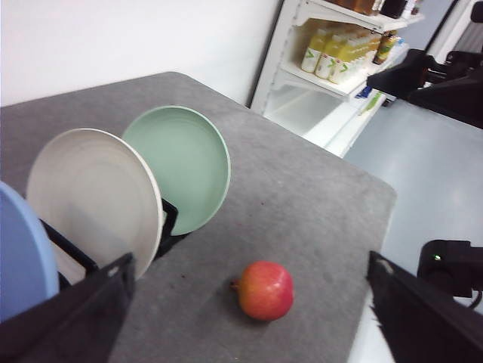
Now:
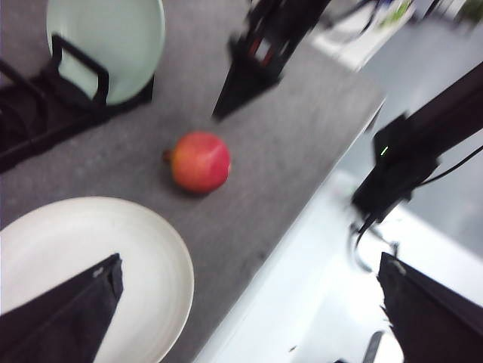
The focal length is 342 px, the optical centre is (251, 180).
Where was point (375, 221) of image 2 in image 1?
hidden
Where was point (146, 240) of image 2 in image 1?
out of view
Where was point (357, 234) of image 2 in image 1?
hidden
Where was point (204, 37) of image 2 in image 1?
[234, 154]
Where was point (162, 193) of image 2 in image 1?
[231, 323]
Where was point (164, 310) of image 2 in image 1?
out of view
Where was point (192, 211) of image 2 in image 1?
[262, 340]
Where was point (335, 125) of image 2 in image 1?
[363, 229]
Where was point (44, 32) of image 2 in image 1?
hidden
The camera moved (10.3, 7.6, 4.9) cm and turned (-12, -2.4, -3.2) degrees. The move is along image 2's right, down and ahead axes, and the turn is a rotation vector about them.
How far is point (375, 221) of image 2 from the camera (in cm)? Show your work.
Same point in image 1: hidden, so can't triangulate
Depth ≈ 53.6 cm
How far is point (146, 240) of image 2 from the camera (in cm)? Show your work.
Same point in image 1: out of view, so can't triangulate
Depth ≈ 40.0 cm
